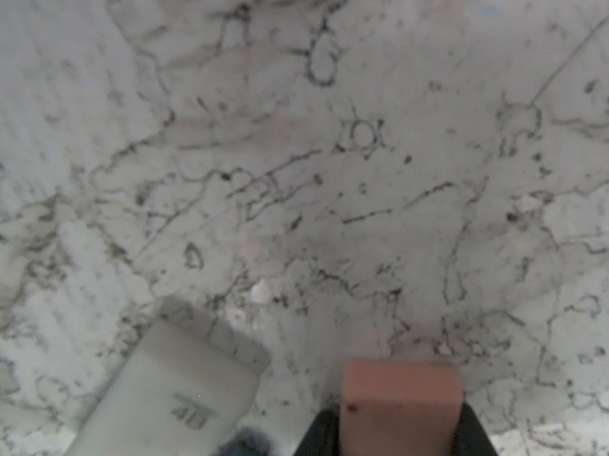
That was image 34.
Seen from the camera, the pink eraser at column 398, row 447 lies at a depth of 8.5 centimeters.
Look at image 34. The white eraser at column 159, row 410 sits 9.6 centimeters from the camera.
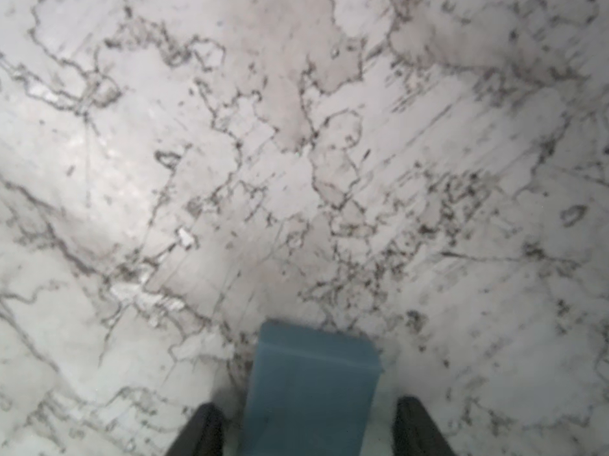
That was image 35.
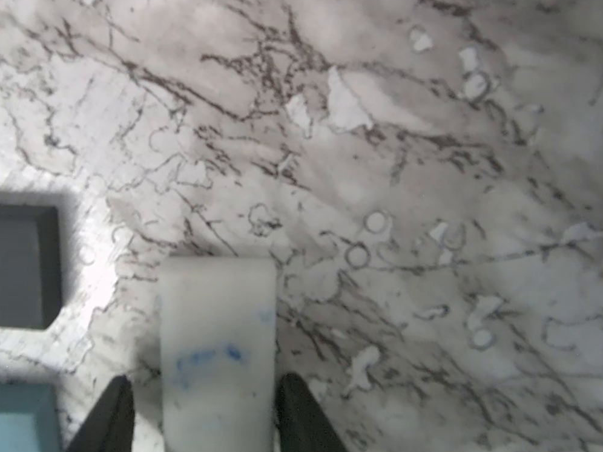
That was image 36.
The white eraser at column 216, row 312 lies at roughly 8.6 centimeters from the camera.
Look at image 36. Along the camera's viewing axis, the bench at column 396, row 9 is 8.6 centimeters out.
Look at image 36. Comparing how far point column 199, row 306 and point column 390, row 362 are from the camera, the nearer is point column 199, row 306.
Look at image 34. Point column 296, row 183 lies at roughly 7.8 centimeters from the camera.
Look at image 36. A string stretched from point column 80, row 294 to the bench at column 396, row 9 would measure 9.3 centimeters.
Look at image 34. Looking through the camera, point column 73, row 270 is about 9.5 centimeters away.
